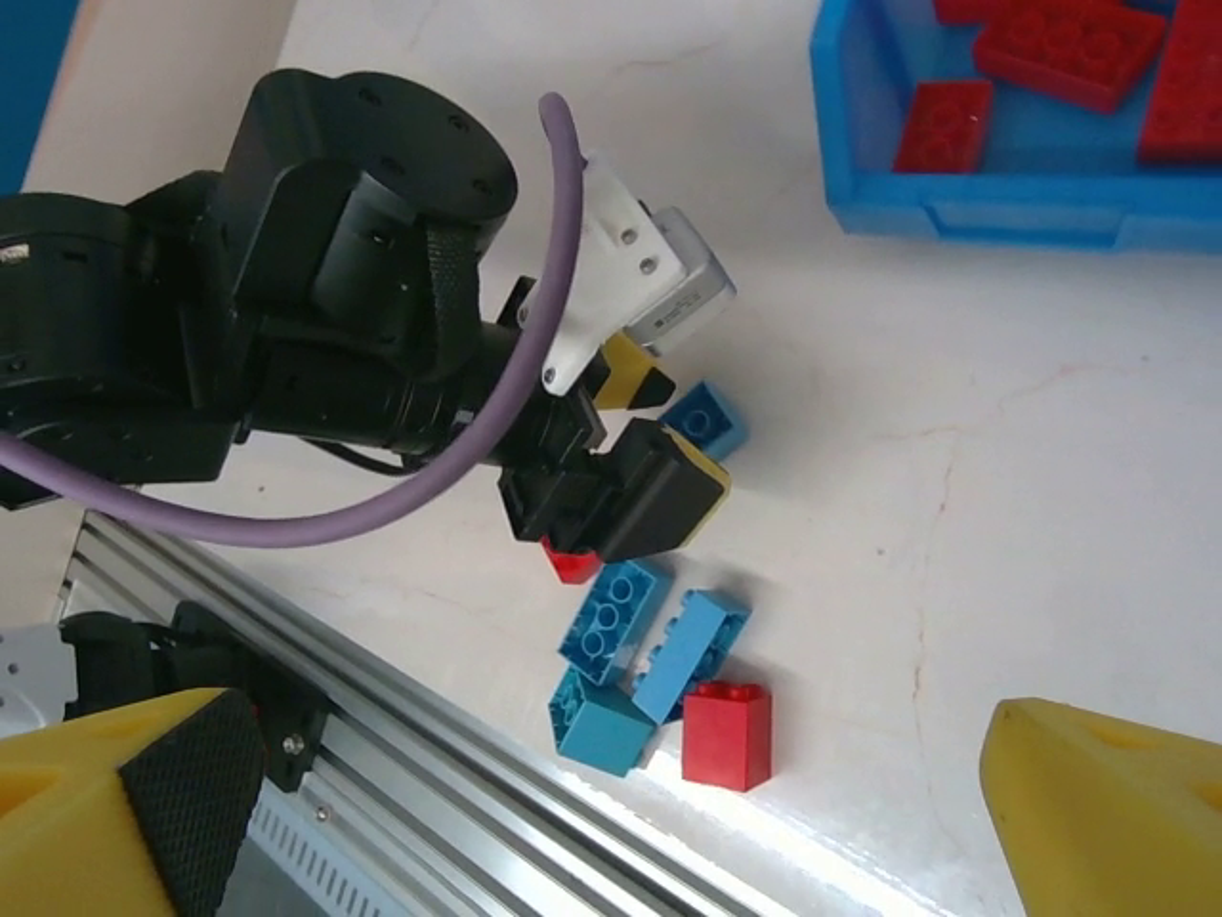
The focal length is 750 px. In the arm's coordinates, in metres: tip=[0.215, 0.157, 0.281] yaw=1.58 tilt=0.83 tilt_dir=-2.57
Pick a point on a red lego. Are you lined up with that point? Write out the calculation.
Red lego: at (728, 717)
Where the gripper would land if it went straight down: (935, 651)
Error right in the picture: about -0.083 m
Error up in the picture: about -0.029 m
Picture right, in the arm's axes = (cos(yaw), sin(yaw)) = (cos(1.58), sin(1.58)) = (-0.009, 1.000)
Picture up, in the arm's axes = (-sin(yaw), cos(yaw)) = (-1.000, -0.009)
Move = error right * picture right + error up * picture up = -0.083 * (-0.009, 1.000) + (-0.029) * (-1.000, -0.009) = (0.030, -0.083) m
Goal = tip + move = (0.215, 0.157) + (0.030, -0.083) = (0.245, 0.074) m
Distance to move = sqrt(0.030^2 + (-0.083)^2) = 0.088 m
Lined up (within 0.02 m)? 0.088 >= 0.02, so no
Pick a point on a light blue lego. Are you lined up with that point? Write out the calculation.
Light blue lego: at (600, 730)
Where the gripper would land if it went straight down: (935, 651)
Error right in the picture: about -0.151 m
Error up in the picture: about -0.041 m
Picture right, in the arm's axes = (cos(yaw), sin(yaw)) = (cos(1.58), sin(1.58)) = (-0.009, 1.000)
Picture up, in the arm's axes = (-sin(yaw), cos(yaw)) = (-1.000, -0.009)
Move = error right * picture right + error up * picture up = -0.151 * (-0.009, 1.000) + (-0.041) * (-1.000, -0.009) = (0.042, -0.151) m
Goal = tip + move = (0.215, 0.157) + (0.042, -0.151) = (0.257, 0.006) m
Distance to move = sqrt(0.042^2 + (-0.151)^2) = 0.157 m
Lined up (within 0.02 m)? 0.157 >= 0.02, so no
